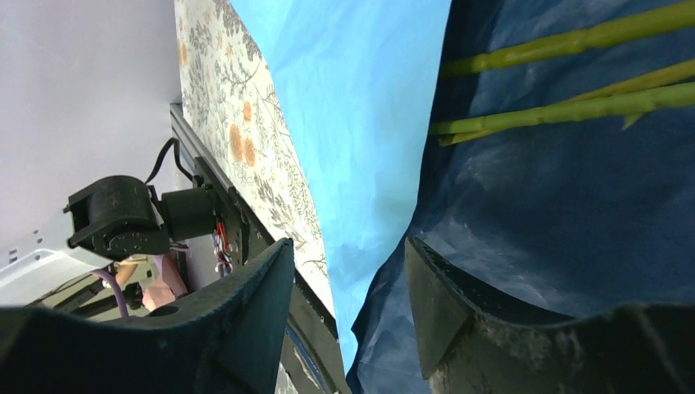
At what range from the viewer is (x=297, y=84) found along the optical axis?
8.40 inches

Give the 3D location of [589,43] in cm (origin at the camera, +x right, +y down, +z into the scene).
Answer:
(6.5, -4.3, 9.5)

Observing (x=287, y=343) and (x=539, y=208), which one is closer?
(x=539, y=208)

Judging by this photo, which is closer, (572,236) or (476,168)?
(572,236)

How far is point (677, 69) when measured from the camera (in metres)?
0.082

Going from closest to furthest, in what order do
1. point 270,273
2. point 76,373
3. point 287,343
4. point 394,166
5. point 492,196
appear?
point 76,373 < point 270,273 < point 492,196 < point 394,166 < point 287,343

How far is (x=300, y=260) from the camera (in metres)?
0.290

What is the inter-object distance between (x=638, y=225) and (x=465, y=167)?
6.0cm

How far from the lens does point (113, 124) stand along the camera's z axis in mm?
622

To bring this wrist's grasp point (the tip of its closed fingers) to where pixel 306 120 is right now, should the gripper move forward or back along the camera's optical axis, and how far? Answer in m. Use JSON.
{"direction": "forward", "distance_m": 0.068}

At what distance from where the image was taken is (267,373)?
0.331 ft

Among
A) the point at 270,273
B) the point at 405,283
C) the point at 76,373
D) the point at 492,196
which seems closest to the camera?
the point at 76,373

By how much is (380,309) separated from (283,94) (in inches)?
5.87

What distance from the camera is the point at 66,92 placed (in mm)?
561

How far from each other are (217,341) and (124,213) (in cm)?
36.7

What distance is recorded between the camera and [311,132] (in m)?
0.217

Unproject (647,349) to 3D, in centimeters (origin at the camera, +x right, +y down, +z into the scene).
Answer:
(2.6, 1.3, 3.1)

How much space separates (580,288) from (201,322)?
0.110m

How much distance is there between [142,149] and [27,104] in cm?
17.2

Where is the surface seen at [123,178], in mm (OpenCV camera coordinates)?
(-256, -25, 395)

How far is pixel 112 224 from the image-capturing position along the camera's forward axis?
1.178 feet

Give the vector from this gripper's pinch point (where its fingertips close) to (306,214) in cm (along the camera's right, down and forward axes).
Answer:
(-3.2, -0.8, 11.6)

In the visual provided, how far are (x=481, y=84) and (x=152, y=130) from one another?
2.259ft

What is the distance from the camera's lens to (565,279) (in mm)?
114

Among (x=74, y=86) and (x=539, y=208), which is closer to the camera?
(x=539, y=208)

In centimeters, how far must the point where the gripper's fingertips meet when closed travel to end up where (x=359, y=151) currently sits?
4.9

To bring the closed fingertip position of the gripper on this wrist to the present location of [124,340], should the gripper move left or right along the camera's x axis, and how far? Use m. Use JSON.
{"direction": "left", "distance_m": 0.027}
